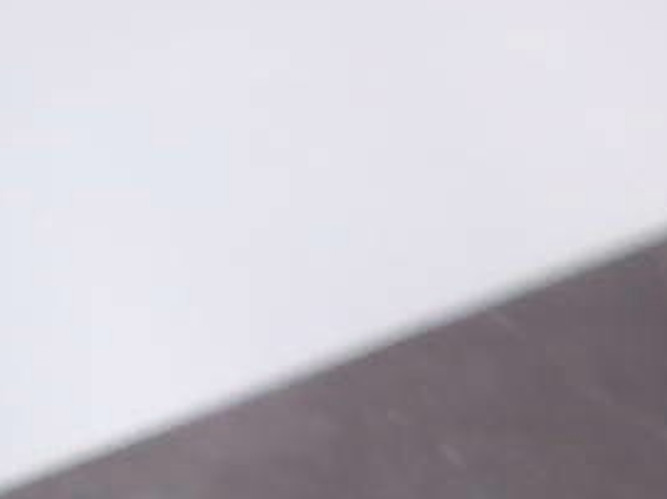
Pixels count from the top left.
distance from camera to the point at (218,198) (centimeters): 76
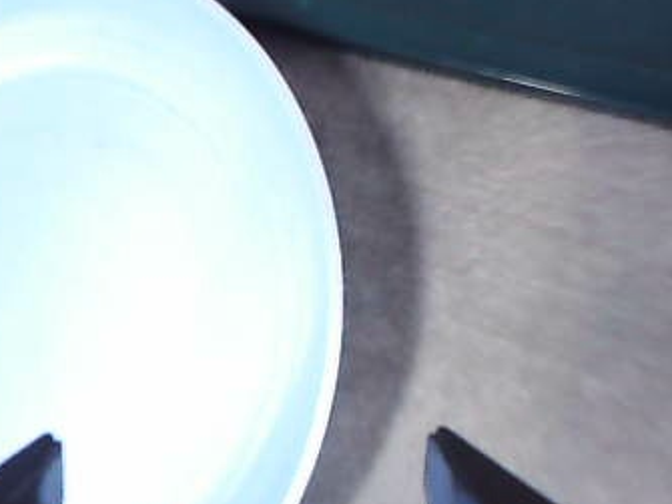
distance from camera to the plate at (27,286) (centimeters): 25
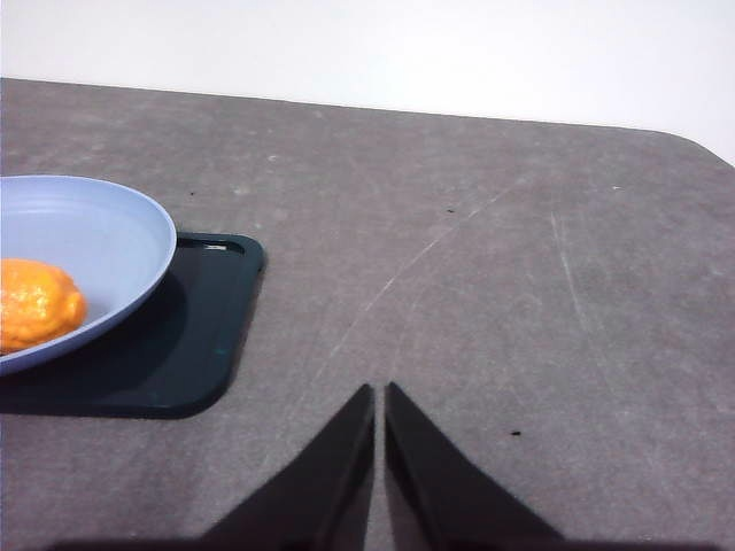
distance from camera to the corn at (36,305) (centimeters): 25
